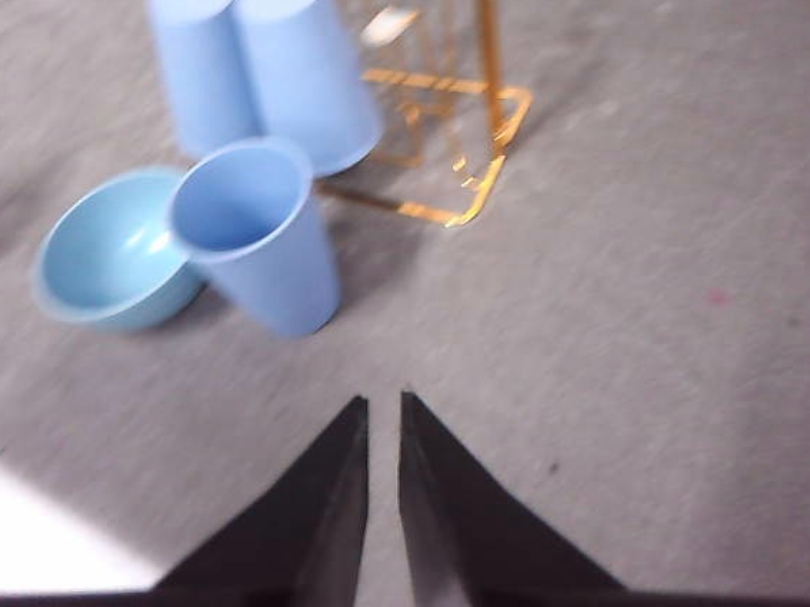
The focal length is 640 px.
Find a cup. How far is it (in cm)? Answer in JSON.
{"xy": [315, 100], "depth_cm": 39.7}
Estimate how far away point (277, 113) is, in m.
0.409
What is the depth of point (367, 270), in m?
0.431
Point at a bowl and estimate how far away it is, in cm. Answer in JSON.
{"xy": [115, 272], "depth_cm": 46.8}
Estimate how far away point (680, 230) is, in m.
0.389
